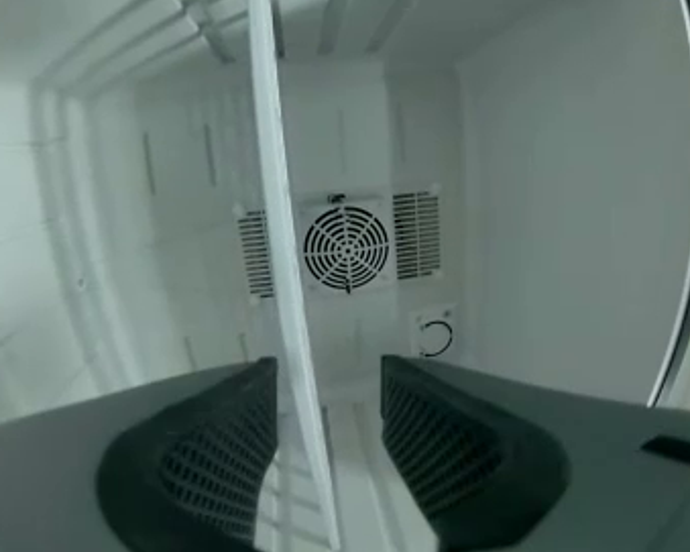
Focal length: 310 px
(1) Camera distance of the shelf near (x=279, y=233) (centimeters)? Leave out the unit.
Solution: 11
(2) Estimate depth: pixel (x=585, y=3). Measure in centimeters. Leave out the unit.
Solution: 10
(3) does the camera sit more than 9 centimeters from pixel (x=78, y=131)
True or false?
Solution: True
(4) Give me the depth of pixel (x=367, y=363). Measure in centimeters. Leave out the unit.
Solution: 34
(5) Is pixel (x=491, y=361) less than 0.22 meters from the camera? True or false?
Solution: False
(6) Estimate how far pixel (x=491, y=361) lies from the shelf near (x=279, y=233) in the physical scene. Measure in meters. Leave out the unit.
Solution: 0.28
